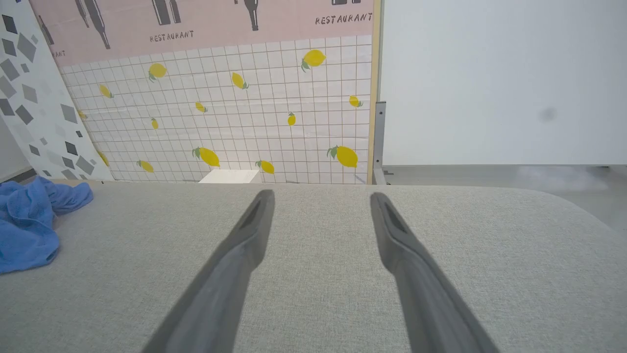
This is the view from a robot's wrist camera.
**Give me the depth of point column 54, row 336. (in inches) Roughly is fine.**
9 in

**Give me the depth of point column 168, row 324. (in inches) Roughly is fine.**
2 in

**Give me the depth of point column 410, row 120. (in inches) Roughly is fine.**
41 in

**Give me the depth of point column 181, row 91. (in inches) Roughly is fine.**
36 in

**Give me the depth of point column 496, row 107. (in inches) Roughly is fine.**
38 in

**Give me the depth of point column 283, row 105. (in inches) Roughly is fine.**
35 in

